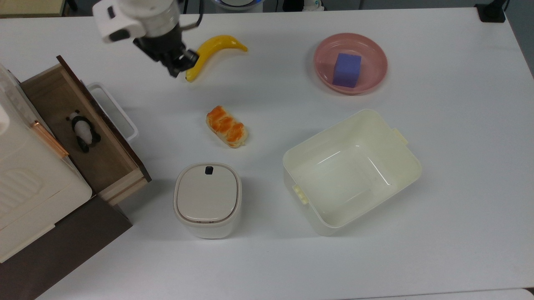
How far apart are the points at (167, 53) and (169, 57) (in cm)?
1.0
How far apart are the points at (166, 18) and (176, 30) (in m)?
0.05
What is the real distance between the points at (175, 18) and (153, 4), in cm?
5.8
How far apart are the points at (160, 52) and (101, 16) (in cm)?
10.6
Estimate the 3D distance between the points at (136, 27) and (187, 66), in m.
0.15
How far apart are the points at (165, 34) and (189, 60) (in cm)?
8.4
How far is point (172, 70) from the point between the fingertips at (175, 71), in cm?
2.8
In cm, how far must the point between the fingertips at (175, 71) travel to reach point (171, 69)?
3.1
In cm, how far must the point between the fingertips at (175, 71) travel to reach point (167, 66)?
3.5
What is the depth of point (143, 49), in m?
0.70
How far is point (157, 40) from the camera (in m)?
0.60
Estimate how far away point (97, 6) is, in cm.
56.6
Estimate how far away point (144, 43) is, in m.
0.62
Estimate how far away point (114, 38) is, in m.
0.57
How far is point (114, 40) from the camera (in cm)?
57.2
